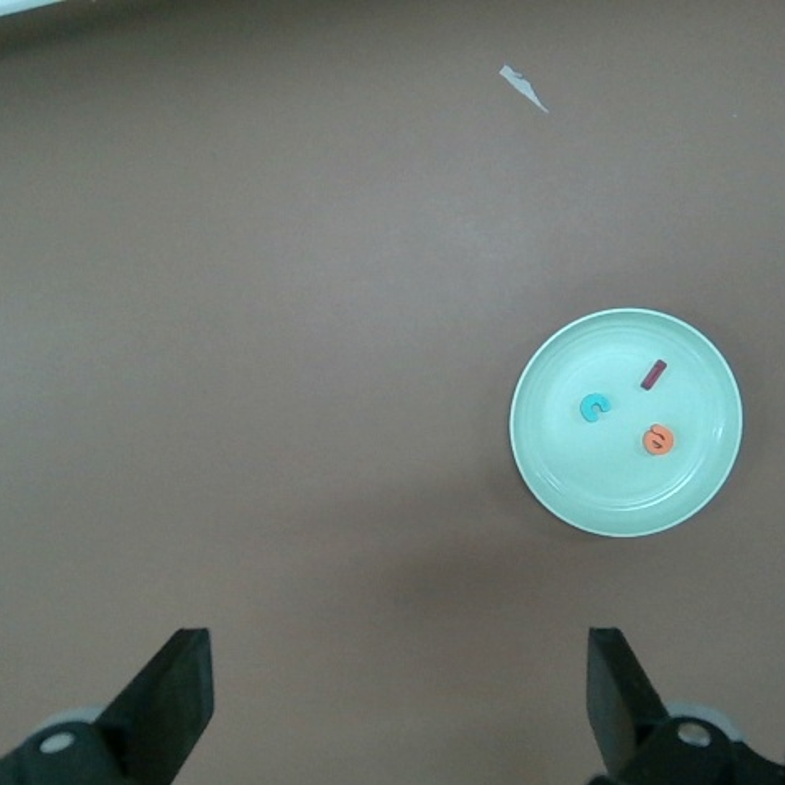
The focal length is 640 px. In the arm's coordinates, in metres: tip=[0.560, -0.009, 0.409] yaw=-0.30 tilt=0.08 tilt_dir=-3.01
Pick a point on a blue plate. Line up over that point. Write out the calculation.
Blue plate: pixel (585, 414)
Going straight down, the gripper lands at: (465, 414)
Offset right in the image ≈ 0.106 m
Offset up in the image ≈ -0.001 m
Image right, in the arm's axes = (cos(yaw), sin(yaw)) = (cos(-0.30), sin(-0.30)) = (0.955, -0.296)
Image up, in the arm's axes = (-sin(yaw), cos(yaw)) = (0.296, 0.955)
Move = offset right · image right + offset up · image up = 0.106 · (0.955, -0.296) + (-0.001) · (0.296, 0.955) = (0.101, -0.032) m
New position = tip + move = (0.560, -0.009) + (0.101, -0.032) = (0.661, -0.041) m
Distance to move = √(0.101² + (-0.032)²) = 0.106 m
Lined up already (within 0.02 m)? 0.106 ≥ 0.02, so no
